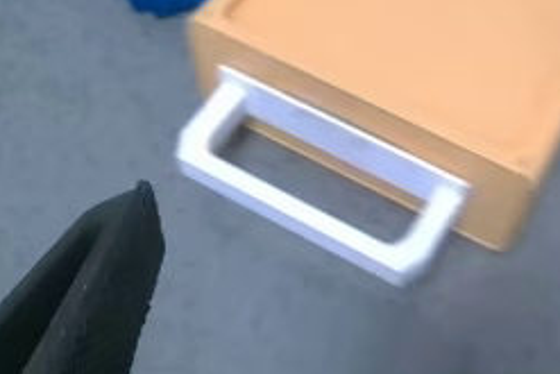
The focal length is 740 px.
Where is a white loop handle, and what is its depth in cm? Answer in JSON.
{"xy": [243, 98], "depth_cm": 40.0}
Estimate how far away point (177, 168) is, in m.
0.426
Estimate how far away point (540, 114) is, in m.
0.364
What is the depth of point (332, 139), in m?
0.390
